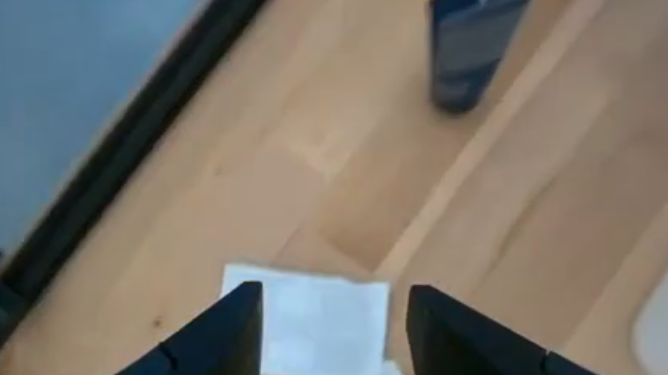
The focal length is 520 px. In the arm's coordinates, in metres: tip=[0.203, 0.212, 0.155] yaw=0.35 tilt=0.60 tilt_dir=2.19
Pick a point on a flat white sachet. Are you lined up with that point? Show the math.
Flat white sachet: at (321, 329)
Going straight down, the gripper lands at: (364, 324)
Error right in the picture ≈ -0.022 m
Error up in the picture ≈ -0.003 m
Picture right, in the arm's axes = (cos(yaw), sin(yaw)) = (cos(0.35), sin(0.35)) = (0.939, 0.343)
Picture up, in the arm's axes = (-sin(yaw), cos(yaw)) = (-0.343, 0.939)
Move = error right · picture right + error up · picture up = -0.022 · (0.939, 0.343) + (-0.003) · (-0.343, 0.939) = (-0.020, -0.010) m
Goal = tip + move = (0.203, 0.212) + (-0.020, -0.010) = (0.183, 0.202) m
Distance to move = √((-0.020)² + (-0.010)²) = 0.022 m
Lined up (within 0.02 m)? 0.022 ≥ 0.02, so no
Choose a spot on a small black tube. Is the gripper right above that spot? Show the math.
Small black tube: at (480, 37)
Going straight down, the gripper lands at: (364, 324)
Error right in the picture ≈ 0.054 m
Error up in the picture ≈ 0.114 m
Picture right, in the arm's axes = (cos(yaw), sin(yaw)) = (cos(0.35), sin(0.35)) = (0.939, 0.343)
Picture up, in the arm's axes = (-sin(yaw), cos(yaw)) = (-0.343, 0.939)
Move = error right · picture right + error up · picture up = 0.054 · (0.939, 0.343) + 0.114 · (-0.343, 0.939) = (0.012, 0.126) m
Goal = tip + move = (0.203, 0.212) + (0.012, 0.126) = (0.215, 0.338) m
Distance to move = √(0.012² + 0.126²) = 0.127 m
Lined up (within 0.02 m)? 0.127 ≥ 0.02, so no
